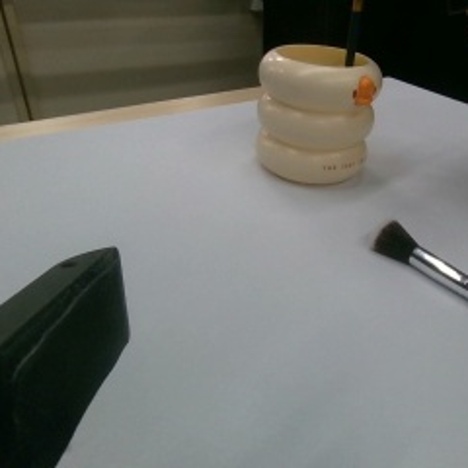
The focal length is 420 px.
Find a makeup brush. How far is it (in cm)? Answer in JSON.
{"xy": [394, 244], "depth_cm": 28.3}
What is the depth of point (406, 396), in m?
0.199
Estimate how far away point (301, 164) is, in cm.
34.9
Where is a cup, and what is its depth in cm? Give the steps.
Position in the image: (314, 110)
Opposite edges: (257, 112), (372, 117)
Apparent span = √((372 - 257)² + (117 - 112)²) = 115 px
Real span ≈ 9.4 cm
Distance from the camera = focal length · real span / apparent span = 420 · 9.4 / 115 = 34.3 cm
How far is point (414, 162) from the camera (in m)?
0.424
